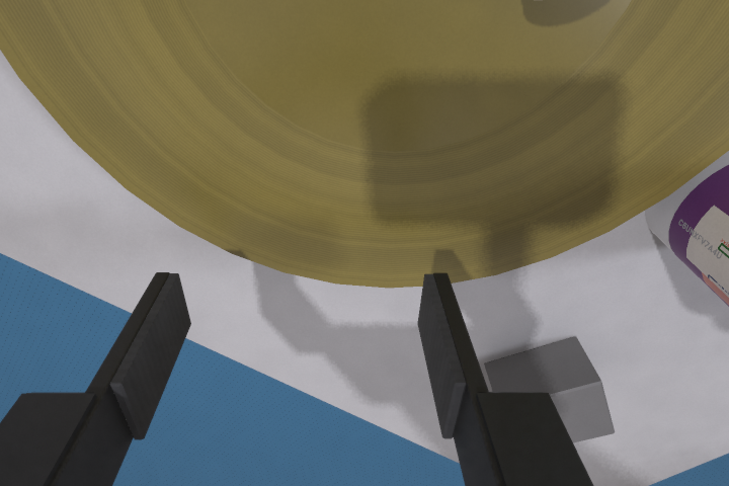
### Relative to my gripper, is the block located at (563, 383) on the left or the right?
right

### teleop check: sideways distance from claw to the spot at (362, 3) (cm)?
right 1.7 cm

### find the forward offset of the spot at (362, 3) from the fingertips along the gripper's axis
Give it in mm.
approximately 44 mm

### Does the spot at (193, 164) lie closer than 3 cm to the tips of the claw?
nope

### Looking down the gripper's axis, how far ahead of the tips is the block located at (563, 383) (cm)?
approximately 2.9 cm

